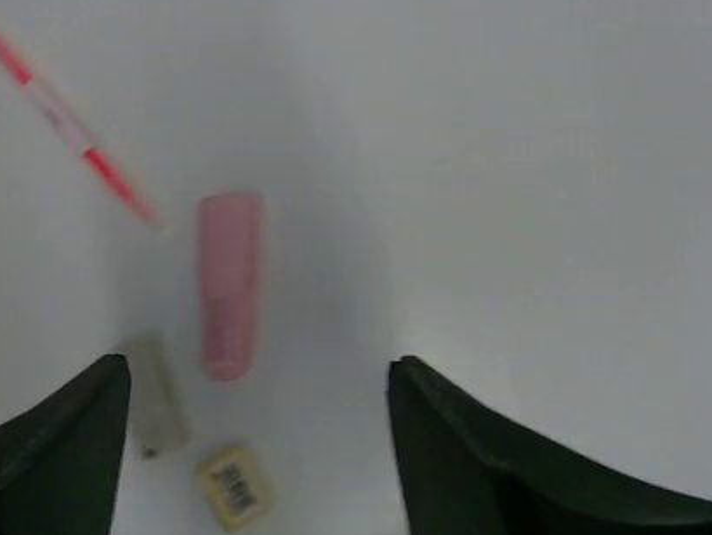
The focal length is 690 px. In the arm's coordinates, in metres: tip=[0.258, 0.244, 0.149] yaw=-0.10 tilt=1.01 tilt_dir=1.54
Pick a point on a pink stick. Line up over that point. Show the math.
Pink stick: pixel (231, 282)
Going straight down, the gripper lands at: (299, 375)
Gap right in the image ≈ -0.028 m
Gap up in the image ≈ 0.042 m
Image right, in the arm's axes = (cos(yaw), sin(yaw)) = (cos(-0.10), sin(-0.10)) = (0.995, -0.100)
Image up, in the arm's axes = (-sin(yaw), cos(yaw)) = (0.100, 0.995)
Move = gap right × image right + gap up × image up = -0.028 × (0.995, -0.100) + 0.042 × (0.100, 0.995) = (-0.024, 0.045) m
Target = tip + move = (0.258, 0.244) + (-0.024, 0.045) = (0.234, 0.289) m
Distance to move = √((-0.024)² + 0.045²) = 0.051 m
Lined up before moving (within 0.02 m)? 0.051 ≥ 0.02, so no
